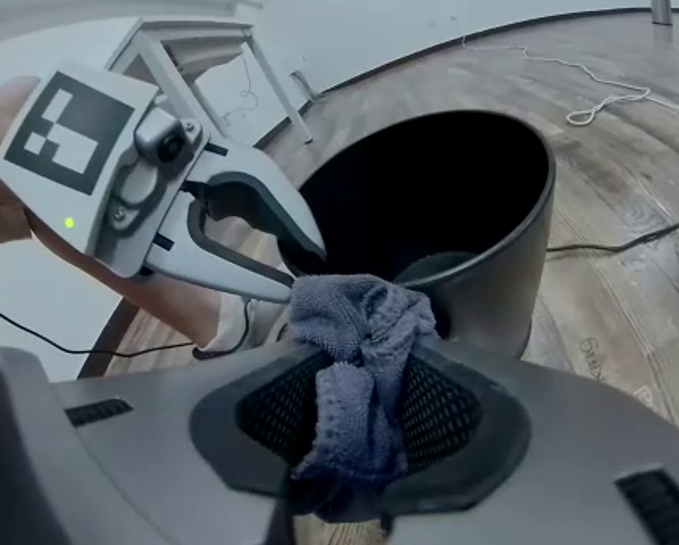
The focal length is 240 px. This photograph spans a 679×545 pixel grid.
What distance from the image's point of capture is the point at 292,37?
2022 millimetres

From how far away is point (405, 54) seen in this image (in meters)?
2.077

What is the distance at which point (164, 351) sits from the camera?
61.3cm

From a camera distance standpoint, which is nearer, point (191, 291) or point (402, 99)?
point (191, 291)

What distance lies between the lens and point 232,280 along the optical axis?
0.144 metres

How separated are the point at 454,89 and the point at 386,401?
1.369 m

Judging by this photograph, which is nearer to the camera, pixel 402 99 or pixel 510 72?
pixel 510 72

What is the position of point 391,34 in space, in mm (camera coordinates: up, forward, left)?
(2765, 1899, -561)

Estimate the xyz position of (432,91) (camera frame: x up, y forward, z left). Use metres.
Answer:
(0.990, 1.020, -0.512)

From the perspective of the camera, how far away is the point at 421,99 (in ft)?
3.280

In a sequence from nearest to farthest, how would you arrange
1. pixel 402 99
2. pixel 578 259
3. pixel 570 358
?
pixel 570 358, pixel 578 259, pixel 402 99

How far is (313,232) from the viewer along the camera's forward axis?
0.540 feet

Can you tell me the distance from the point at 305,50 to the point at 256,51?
1945 mm

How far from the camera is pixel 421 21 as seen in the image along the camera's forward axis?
1720mm

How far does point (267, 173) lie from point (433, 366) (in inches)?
5.80

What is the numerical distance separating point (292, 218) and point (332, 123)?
1.593 meters

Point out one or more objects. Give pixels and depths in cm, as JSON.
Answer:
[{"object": "cloth", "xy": [362, 320], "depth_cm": 10.4}]

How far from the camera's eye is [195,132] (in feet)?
0.400
